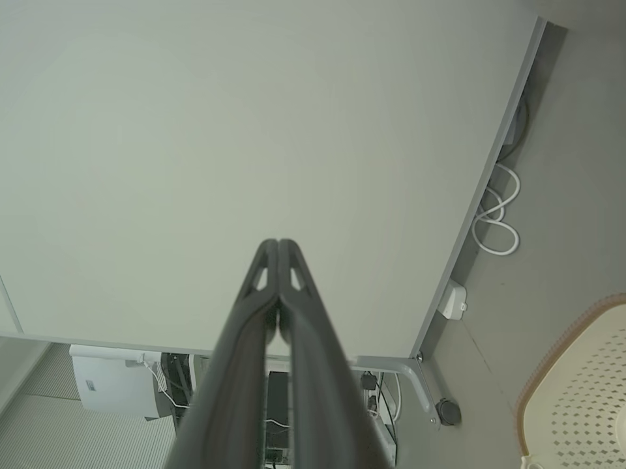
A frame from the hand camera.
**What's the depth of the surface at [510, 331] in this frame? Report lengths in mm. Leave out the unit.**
722

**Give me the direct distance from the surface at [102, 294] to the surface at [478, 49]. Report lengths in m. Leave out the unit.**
1.027

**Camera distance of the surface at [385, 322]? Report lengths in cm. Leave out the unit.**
92.9

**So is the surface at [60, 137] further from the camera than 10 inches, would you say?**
yes

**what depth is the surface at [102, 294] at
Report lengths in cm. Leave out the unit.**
81.0

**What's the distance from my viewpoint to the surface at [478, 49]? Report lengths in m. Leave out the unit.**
0.597

